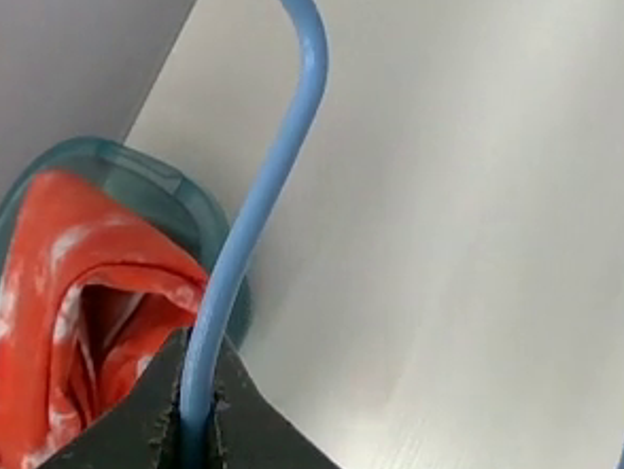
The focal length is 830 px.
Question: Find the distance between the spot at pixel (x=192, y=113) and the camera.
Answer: About 69.2 centimetres from the camera.

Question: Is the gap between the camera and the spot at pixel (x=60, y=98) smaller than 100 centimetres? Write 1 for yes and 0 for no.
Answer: 1

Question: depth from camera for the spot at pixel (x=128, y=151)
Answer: The spot at pixel (x=128, y=151) sits about 59.6 centimetres away.

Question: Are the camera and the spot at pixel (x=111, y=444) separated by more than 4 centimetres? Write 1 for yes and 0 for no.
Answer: 1

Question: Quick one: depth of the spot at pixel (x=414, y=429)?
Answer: I'd estimate 48.7 centimetres.

